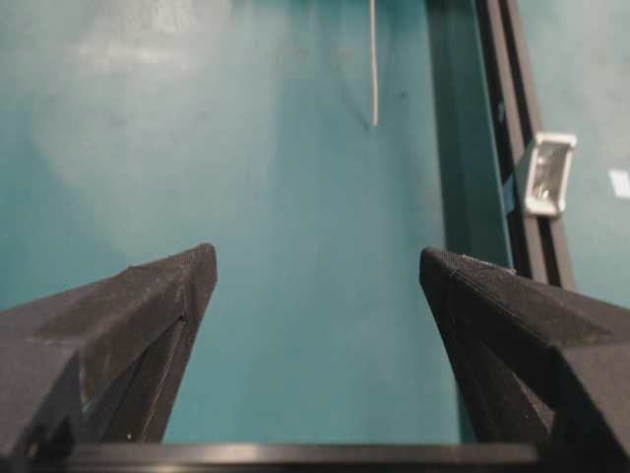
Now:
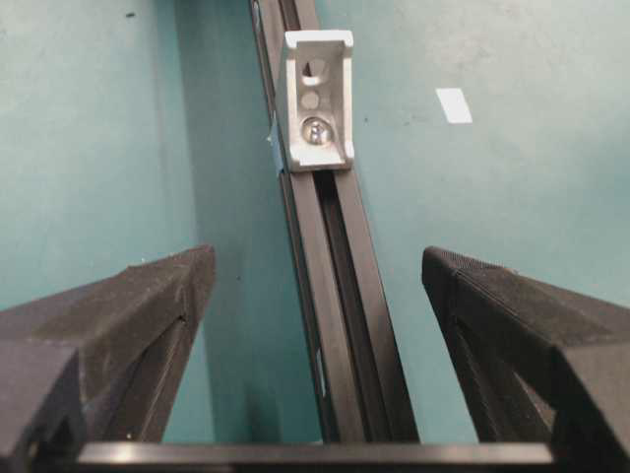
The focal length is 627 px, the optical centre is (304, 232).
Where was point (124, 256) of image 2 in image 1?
[402, 250]
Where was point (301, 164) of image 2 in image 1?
[531, 210]
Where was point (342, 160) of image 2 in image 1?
[555, 211]
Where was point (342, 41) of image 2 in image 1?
[569, 143]
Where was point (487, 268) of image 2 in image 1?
on the gripper
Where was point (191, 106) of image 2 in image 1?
[443, 162]
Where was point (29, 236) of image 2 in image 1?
[347, 229]
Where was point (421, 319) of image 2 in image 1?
hidden
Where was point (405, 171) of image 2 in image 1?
[583, 224]
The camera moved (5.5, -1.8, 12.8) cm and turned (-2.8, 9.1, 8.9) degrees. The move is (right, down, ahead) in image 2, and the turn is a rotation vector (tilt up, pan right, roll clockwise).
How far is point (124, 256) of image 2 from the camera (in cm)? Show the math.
Match in image 1: (402, 250)
Lens distortion: small
Without the rotation = (402, 250) rotated by (2.8, -9.1, -8.9) degrees = (301, 212)
Shift in x = 301 - 124 = 177 px
Pixels from centre = 301 - 304 = -3 px
Depth = (focal length * move right - pixels from centre * move ahead) / shift = (627 * 5.5 - (-3) * 12.8) / 177 = (3448.5 - (-38.4)) / 177 = 3486.9 / 177 = 19.7 cm
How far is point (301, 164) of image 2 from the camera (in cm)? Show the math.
Match in image 1: (531, 210)
Lens distortion: small
Without the rotation = (531, 210) rotated by (2.8, -9.1, -8.9) degrees = (417, 155)
Shift in x = 417 - 301 = 116 px
Pixels from centre = 417 - 304 = 113 px
Depth = (focal length * move right - pixels from centre * move ahead) / shift = (627 * 5.5 - 113 * 12.8) / 116 = (3448.5 - 1446.4) / 116 = 2002.1 / 116 = 17.3 cm
